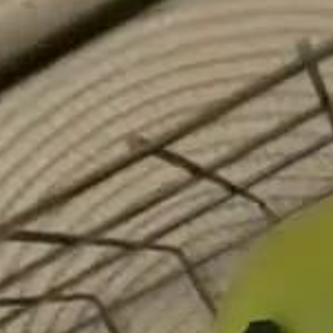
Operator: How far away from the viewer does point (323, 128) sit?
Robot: approx. 18.9 cm
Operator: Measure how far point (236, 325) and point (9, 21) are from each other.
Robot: approx. 12.9 cm
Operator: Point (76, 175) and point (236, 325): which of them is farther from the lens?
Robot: point (76, 175)
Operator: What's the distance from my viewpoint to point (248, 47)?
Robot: approx. 19.4 cm
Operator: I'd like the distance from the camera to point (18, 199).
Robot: approx. 20.9 cm
